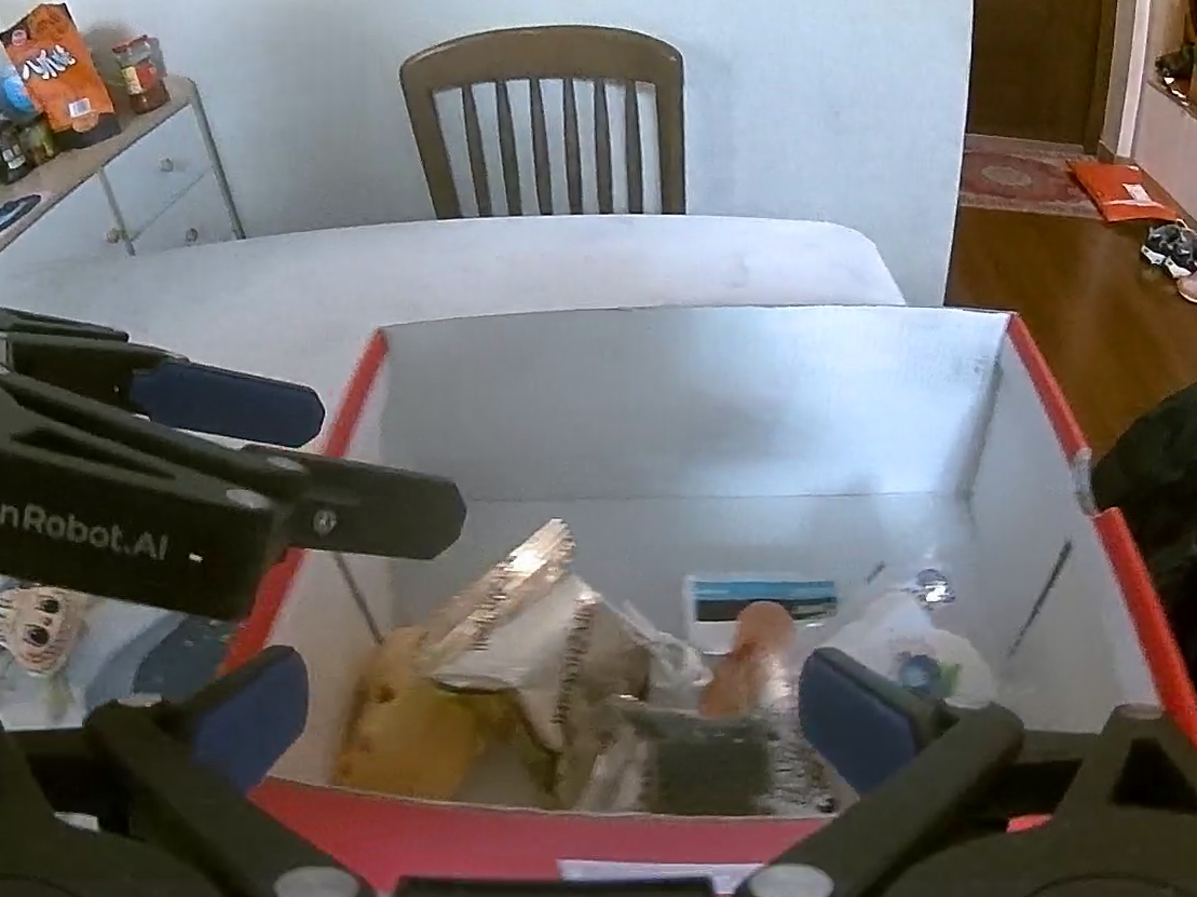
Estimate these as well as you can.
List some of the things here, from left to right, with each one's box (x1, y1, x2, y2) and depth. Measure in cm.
1. glass jar: [21, 115, 56, 166]; 108.4 cm
2. glass jar: [112, 36, 169, 114]; 113.8 cm
3. white cabinet: [134, 175, 236, 255]; 130.1 cm
4. brown wooden chair: [400, 26, 685, 218]; 118.0 cm
5. silver foil snack bag: [421, 521, 672, 806]; 27.7 cm

